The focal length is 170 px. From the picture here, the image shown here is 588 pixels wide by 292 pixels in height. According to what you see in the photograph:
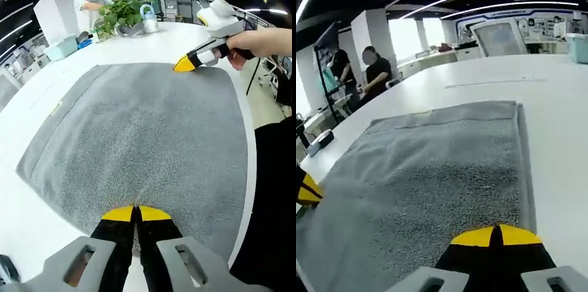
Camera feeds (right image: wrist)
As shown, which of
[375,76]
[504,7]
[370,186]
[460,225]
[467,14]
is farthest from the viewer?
[467,14]

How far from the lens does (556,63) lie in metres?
0.504

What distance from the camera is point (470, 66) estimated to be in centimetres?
72.3

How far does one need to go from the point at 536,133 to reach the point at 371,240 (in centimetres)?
22.3

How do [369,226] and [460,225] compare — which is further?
[369,226]

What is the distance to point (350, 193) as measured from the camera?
203mm

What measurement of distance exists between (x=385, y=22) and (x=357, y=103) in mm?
3040

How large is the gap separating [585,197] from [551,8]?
271.43 inches

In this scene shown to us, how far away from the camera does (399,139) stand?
0.277m

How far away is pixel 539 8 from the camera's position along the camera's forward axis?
378.9 cm

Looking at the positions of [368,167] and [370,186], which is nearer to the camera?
[370,186]

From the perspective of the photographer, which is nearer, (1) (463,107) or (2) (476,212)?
(2) (476,212)

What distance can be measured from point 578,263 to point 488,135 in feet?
0.568

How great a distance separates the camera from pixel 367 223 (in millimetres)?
152

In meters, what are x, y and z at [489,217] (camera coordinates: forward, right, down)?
(0.118, 0.034, 0.055)

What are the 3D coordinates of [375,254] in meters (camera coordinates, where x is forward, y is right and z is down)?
(0.121, -0.066, 0.091)

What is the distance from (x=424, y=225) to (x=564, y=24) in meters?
3.858

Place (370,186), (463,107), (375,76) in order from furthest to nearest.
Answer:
(375,76)
(463,107)
(370,186)

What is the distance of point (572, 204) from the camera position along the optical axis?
101 mm

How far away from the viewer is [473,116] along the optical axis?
26.0cm

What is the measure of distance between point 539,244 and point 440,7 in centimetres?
714.1

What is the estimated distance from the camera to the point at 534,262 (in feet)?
0.177

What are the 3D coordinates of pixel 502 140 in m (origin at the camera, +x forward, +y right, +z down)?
(0.190, 0.071, -0.007)
